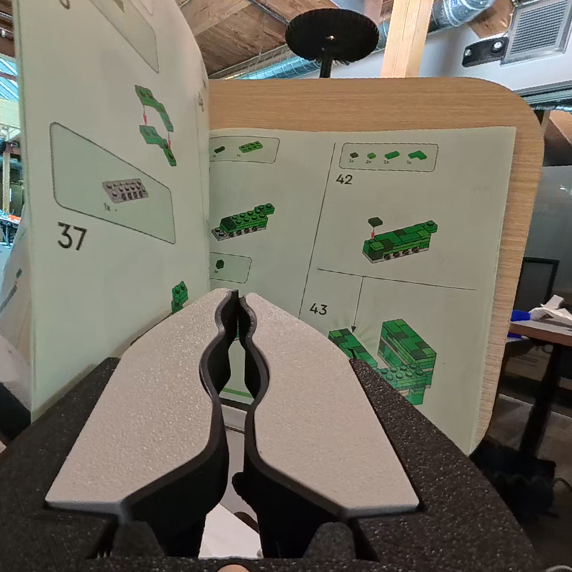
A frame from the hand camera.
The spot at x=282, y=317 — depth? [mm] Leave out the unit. 111
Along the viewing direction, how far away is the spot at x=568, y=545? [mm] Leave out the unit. 1546
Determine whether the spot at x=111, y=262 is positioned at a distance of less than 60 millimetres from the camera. No.
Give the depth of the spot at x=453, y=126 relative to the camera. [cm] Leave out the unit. 24.7
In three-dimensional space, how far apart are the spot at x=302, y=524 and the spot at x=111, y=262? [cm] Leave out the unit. 8.0
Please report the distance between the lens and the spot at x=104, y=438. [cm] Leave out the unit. 6.7
